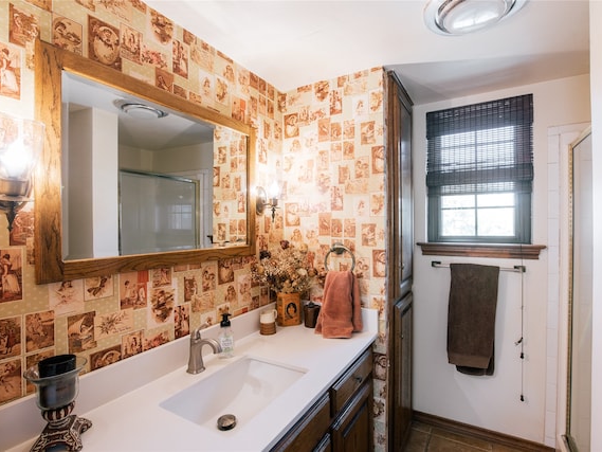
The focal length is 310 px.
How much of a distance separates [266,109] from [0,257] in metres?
1.46

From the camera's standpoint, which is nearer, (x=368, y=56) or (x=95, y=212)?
(x=95, y=212)

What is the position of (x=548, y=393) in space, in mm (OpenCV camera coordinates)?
(1538, 1038, 1930)

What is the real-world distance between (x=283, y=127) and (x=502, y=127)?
4.76ft

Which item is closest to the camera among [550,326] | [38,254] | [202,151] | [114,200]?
[38,254]

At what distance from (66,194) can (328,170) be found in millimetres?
1296

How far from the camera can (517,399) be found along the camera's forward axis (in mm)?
2015

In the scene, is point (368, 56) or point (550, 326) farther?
point (550, 326)

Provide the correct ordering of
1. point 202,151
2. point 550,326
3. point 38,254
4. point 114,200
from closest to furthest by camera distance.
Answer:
1. point 38,254
2. point 114,200
3. point 202,151
4. point 550,326

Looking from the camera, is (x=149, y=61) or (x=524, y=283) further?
(x=524, y=283)

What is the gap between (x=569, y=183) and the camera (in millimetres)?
1831

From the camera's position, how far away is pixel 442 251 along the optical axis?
221 centimetres

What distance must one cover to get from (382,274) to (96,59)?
1579 mm

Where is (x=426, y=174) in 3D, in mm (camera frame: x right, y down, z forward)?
(933, -384, 2303)

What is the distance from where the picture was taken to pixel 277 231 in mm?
2004

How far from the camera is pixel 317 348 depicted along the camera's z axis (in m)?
1.53

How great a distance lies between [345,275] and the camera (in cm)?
173

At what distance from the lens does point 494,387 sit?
6.83ft

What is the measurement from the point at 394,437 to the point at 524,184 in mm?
1767

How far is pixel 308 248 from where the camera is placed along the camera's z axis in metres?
1.95

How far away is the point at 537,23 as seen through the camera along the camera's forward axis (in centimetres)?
136

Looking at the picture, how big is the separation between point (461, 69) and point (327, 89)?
0.77 m

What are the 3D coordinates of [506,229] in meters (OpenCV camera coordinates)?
(1.39, 0.02, 2.11)
